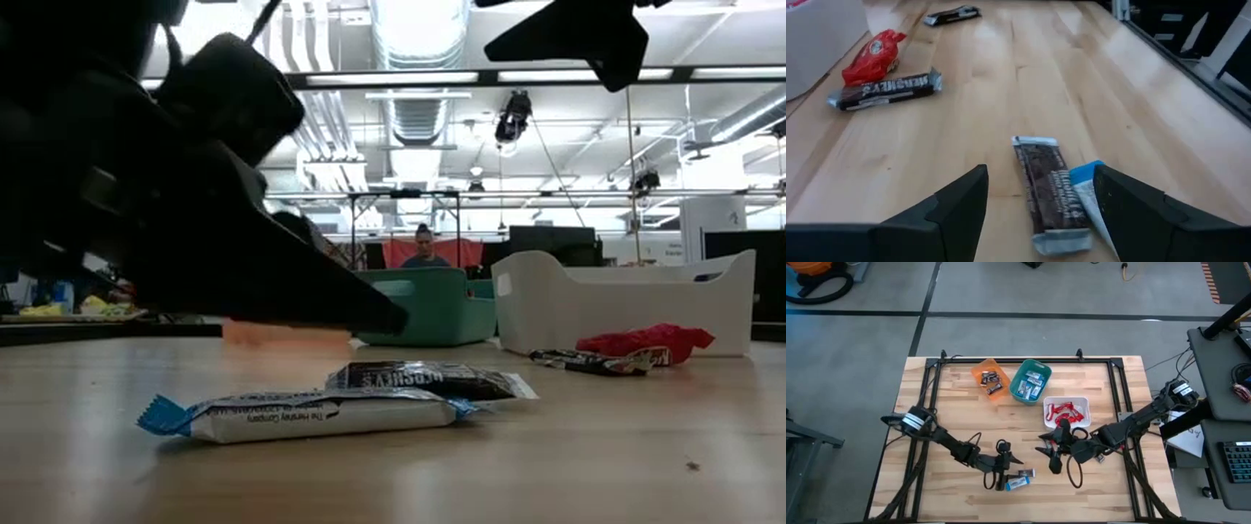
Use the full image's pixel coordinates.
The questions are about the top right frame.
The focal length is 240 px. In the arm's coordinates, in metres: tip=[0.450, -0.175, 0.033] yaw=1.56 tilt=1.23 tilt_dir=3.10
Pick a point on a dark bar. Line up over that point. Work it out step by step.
Dark bar: at (1048, 187)
Spot straight below the gripper: (1036, 198)
Gap right in the picture ≈ 0.007 m
Gap up in the picture ≈ 0.007 m
Picture right, in the arm's axes = (cos(yaw), sin(yaw)) = (cos(1.56), sin(1.56)) = (0.011, 1.000)
Picture up, in the arm's axes = (-sin(yaw), cos(yaw)) = (-1.000, 0.011)
Move = gap right × picture right + gap up × picture up = 0.007 × (0.011, 1.000) + 0.007 × (-1.000, 0.011) = (-0.007, 0.007) m
Target = tip + move = (0.450, -0.175) + (-0.007, 0.007) = (0.443, -0.168) m
Distance to move = √((-0.007)² + 0.007²) = 0.010 m
Already lined up (within 0.02 m)? 0.010 < 0.02, so yes
